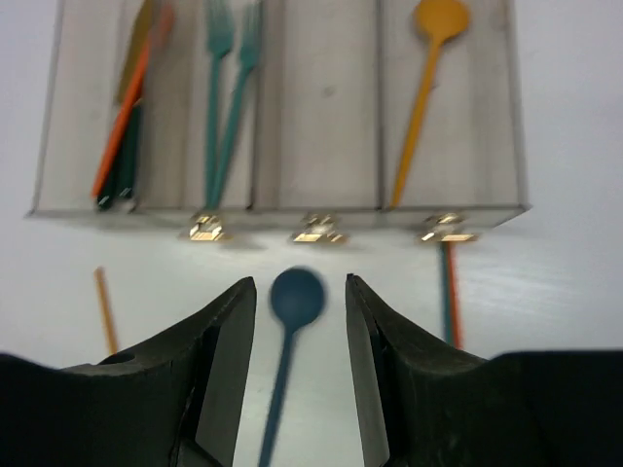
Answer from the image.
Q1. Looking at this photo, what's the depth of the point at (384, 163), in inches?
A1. around 11 in

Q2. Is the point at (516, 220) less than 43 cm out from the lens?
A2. yep

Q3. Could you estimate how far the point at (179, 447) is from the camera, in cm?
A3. around 7 cm

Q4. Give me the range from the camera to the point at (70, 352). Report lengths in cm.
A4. around 31 cm

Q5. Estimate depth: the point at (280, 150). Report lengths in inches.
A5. around 12 in

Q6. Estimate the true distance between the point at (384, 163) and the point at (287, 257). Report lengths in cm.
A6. around 10 cm

